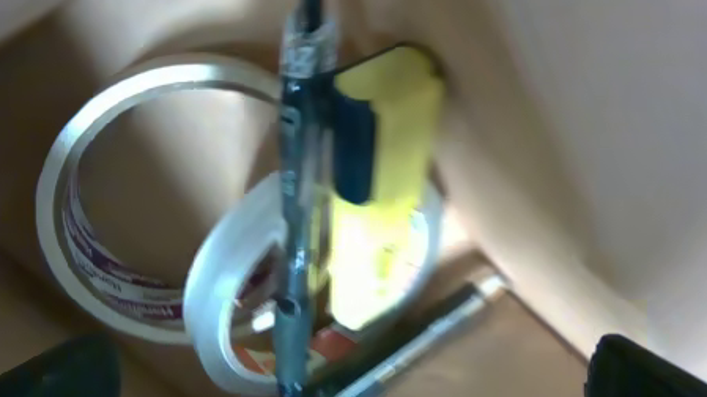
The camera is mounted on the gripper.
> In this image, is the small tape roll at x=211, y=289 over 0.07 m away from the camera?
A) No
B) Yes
B
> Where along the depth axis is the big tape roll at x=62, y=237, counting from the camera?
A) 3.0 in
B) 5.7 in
B
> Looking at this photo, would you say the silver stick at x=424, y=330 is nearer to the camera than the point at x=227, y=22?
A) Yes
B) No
B
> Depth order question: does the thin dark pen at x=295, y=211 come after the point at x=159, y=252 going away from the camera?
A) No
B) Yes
A
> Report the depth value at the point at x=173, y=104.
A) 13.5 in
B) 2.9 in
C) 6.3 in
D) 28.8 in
C
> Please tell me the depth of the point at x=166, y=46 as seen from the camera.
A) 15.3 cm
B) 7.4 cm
A
